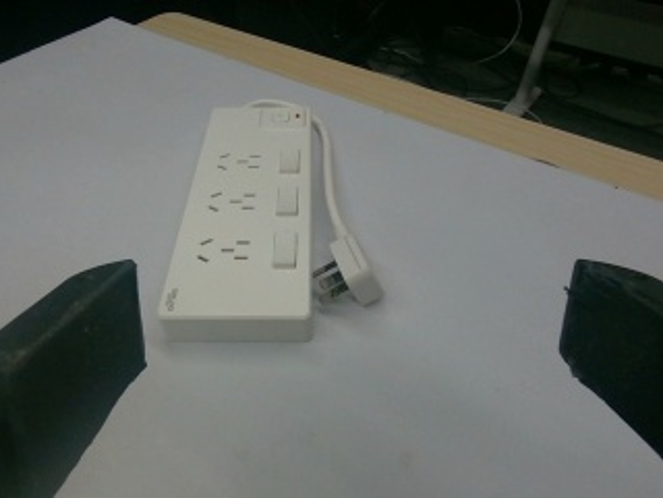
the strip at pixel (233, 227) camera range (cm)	29.0
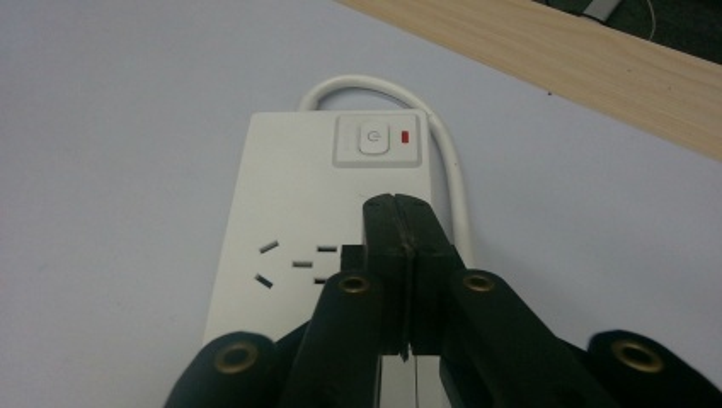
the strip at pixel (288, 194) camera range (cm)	15.7
